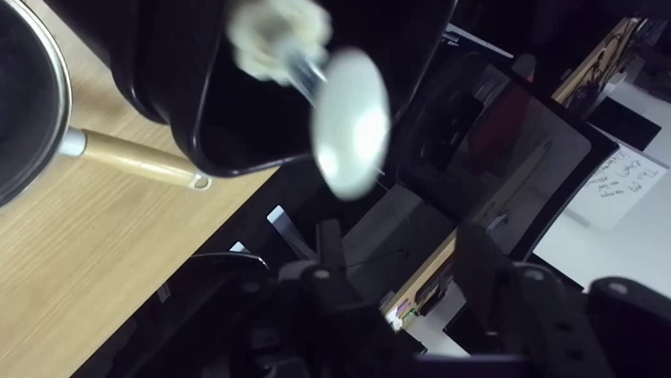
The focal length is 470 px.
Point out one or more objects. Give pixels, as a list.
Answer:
- knobbed off-white plastic stand (305, 70)

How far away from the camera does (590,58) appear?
259.9 centimetres

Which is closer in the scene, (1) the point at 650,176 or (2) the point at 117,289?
(2) the point at 117,289

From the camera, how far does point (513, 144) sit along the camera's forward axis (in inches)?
58.97

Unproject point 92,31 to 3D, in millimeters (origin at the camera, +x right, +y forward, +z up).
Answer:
(-121, 230, 78)

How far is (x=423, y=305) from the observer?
265.6cm

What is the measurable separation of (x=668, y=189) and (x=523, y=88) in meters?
1.836

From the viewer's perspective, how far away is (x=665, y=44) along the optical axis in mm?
2739

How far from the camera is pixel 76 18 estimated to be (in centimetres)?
23.9

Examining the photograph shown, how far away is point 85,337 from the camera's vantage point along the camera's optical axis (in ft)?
1.922

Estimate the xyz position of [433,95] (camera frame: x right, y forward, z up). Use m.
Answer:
(0.329, 1.613, 0.315)

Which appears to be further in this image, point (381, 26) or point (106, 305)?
point (106, 305)

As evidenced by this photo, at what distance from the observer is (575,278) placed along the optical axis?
8.923ft

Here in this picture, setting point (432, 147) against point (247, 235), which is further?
point (247, 235)

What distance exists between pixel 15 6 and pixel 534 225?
1.423 m

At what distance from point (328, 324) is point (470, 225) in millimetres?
77

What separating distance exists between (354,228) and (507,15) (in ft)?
4.746

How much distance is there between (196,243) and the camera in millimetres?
641
